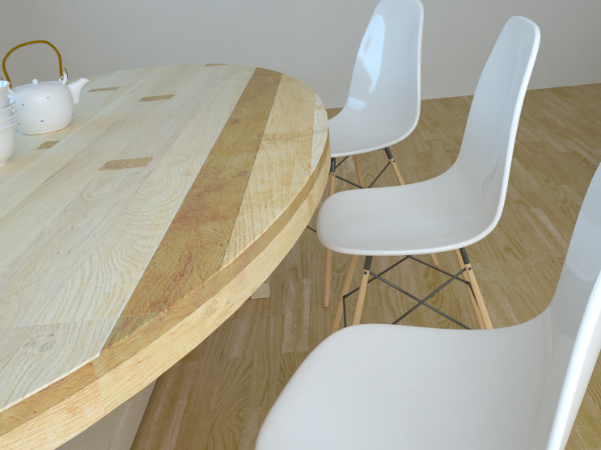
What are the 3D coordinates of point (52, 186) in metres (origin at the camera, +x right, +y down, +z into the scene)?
(-0.44, -0.07, 1.29)

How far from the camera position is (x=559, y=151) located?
347 centimetres

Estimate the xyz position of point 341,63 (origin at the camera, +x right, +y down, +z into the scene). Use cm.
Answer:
(28, -109, 476)

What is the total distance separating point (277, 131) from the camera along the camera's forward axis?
58.4 inches

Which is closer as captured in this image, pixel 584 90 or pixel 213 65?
pixel 213 65

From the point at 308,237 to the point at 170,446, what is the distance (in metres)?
1.21

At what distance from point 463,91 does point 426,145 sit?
119 centimetres

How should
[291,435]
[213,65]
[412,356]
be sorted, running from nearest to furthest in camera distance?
1. [291,435]
2. [412,356]
3. [213,65]

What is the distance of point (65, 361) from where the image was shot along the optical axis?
2.38ft

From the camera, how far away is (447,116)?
171 inches

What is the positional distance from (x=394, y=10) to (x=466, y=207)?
0.97m

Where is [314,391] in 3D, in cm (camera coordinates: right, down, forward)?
(2, 24, 108)

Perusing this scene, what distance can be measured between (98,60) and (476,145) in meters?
3.69

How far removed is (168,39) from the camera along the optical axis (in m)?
4.74

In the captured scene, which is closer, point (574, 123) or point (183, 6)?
point (574, 123)

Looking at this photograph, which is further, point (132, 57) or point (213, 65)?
point (132, 57)

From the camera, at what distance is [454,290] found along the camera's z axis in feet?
7.50

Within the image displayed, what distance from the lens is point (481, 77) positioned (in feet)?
5.55

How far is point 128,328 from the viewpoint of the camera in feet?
2.53

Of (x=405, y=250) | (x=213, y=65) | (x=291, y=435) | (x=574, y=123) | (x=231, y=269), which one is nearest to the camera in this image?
(x=231, y=269)

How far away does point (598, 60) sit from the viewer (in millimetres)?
4692

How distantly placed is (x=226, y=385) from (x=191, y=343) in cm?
115

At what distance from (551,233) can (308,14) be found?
2.65 meters
